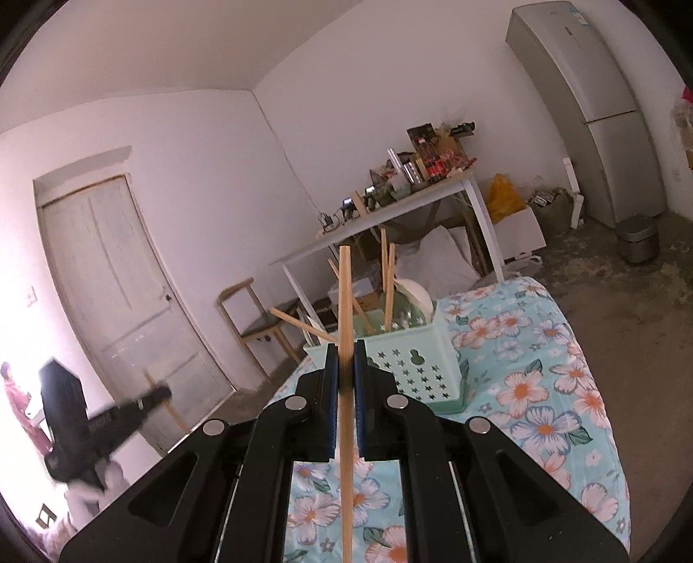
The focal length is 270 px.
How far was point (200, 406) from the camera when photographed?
1.630 meters

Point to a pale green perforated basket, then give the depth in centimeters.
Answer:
(412, 368), 29.5 centimeters

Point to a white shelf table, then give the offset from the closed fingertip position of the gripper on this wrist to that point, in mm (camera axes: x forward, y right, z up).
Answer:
(390,217), offset (1008, 207, 343)

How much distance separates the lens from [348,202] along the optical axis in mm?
1757

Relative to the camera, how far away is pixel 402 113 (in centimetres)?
192.6

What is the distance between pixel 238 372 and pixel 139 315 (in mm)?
840

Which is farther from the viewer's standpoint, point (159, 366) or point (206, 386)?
point (206, 386)

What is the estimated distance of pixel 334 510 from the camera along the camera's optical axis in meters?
0.222

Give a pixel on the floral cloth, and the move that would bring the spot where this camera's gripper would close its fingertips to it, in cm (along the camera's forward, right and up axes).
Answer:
(542, 390), offset (10.0, 23.1, -8.4)

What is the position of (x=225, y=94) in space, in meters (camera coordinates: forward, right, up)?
(2.186, -1.311, 2.143)

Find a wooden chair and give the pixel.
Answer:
(256, 321)

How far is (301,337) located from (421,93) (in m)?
2.372

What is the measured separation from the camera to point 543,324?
32.3 cm

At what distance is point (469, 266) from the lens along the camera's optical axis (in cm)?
154.0

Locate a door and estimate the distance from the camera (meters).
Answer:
[117,303], 1.330 meters

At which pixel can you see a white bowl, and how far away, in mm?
(414,292), 272 mm

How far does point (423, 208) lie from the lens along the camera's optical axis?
2.050m

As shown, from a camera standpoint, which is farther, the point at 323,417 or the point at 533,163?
the point at 533,163

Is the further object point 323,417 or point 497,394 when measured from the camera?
point 497,394

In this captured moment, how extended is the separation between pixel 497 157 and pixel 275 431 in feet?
7.656

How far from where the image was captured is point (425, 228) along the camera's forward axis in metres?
1.987

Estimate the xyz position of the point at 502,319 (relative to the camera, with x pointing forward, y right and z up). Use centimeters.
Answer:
(38.6, 26.5, -5.4)

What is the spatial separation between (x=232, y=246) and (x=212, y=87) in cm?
190.1
